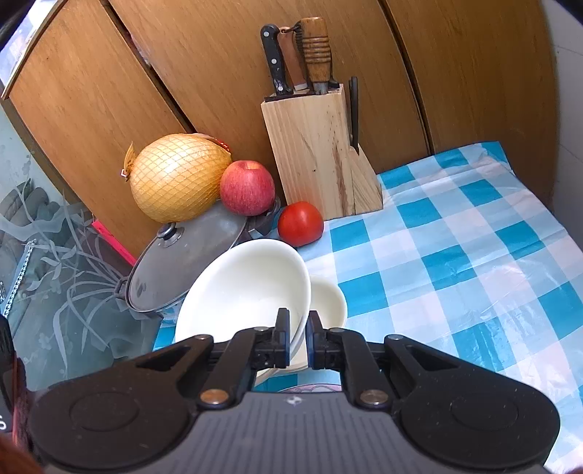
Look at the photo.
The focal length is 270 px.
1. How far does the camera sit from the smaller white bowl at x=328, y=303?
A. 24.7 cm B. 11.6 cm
A
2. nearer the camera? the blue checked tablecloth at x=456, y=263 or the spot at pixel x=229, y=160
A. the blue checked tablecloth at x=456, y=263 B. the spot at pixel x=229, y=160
A
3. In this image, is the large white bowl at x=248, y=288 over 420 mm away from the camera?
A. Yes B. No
B
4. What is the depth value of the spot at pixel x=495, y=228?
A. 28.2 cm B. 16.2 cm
A
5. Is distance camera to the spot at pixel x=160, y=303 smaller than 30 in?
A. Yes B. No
A
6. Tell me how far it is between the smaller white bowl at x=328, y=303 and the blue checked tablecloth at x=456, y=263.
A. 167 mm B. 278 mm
A
